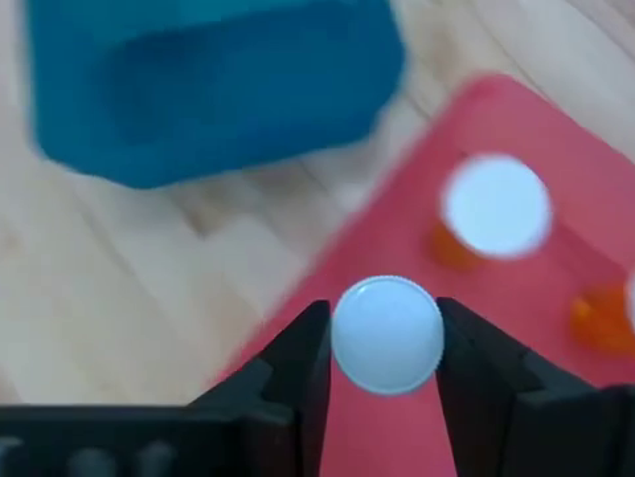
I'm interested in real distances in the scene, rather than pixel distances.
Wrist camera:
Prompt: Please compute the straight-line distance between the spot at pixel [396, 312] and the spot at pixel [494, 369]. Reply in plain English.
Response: Straight-line distance, the spot at pixel [396, 312] to the spot at pixel [494, 369]: 3 centimetres.

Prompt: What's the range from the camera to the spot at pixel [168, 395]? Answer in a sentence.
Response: The z-distance from the camera to the spot at pixel [168, 395] is 25 centimetres.

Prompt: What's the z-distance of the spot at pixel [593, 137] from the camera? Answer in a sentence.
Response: In camera coordinates, the spot at pixel [593, 137] has a depth of 27 centimetres.

